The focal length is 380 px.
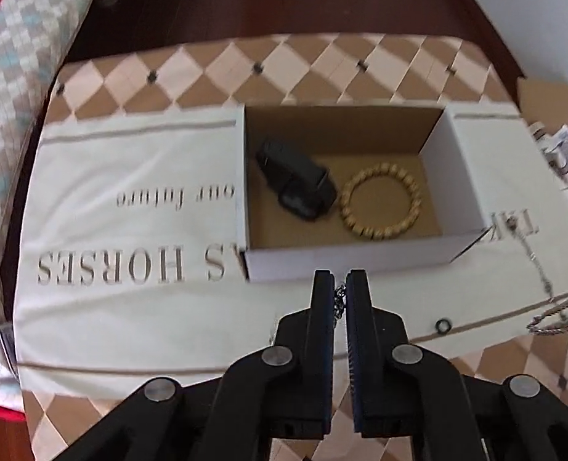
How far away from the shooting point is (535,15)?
0.830 metres

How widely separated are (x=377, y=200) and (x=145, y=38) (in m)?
1.058

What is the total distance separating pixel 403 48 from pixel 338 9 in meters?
0.891

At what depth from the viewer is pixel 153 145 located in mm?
349

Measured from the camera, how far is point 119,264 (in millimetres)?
302

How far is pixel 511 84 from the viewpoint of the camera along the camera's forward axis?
1013 mm

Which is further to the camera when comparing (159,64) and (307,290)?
(159,64)

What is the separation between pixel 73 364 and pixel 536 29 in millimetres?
1312

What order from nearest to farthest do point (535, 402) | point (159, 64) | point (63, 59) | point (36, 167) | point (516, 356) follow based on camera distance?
point (535, 402) < point (516, 356) < point (36, 167) < point (159, 64) < point (63, 59)

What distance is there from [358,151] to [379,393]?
303 millimetres

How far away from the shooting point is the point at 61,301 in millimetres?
285

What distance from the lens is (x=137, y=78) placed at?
1.256 ft

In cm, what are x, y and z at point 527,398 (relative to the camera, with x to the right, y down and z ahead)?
(4.5, 3.5, 5.7)

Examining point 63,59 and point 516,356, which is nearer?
point 516,356

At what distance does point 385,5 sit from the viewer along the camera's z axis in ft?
3.837

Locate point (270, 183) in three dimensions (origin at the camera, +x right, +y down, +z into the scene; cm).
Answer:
(-1.2, -4.0, 32.3)

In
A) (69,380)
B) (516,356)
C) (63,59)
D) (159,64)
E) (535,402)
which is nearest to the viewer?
(535,402)

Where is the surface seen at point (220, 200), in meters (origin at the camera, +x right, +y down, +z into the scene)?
(-0.056, -0.025, 0.330)

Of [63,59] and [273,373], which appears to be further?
[63,59]

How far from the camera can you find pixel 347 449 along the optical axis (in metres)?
0.253

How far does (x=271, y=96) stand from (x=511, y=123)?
290 mm

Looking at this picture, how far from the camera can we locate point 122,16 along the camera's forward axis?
108.5cm

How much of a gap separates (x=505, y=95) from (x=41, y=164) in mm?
558
